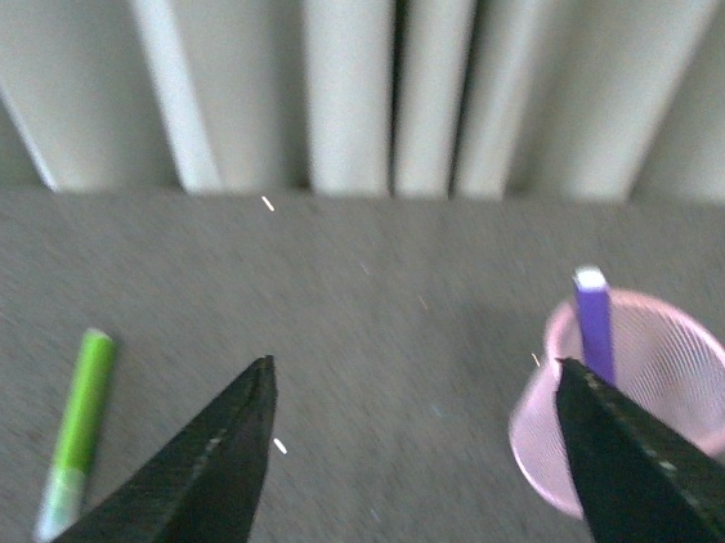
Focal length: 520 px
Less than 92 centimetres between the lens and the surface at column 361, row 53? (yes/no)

Yes.

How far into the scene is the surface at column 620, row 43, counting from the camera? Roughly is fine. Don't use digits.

Forty-two centimetres.

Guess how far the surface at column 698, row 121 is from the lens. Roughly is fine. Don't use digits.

Forty-eight centimetres.

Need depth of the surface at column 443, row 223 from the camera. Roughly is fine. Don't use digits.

Forty-nine centimetres.

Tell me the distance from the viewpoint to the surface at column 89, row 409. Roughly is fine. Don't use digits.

Thirty-two centimetres.

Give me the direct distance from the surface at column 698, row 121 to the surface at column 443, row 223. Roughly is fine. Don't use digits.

Twenty-six centimetres.

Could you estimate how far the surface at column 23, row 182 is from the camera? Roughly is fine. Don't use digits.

Fifty-two centimetres.

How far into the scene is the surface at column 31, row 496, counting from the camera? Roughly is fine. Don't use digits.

Twenty-nine centimetres.

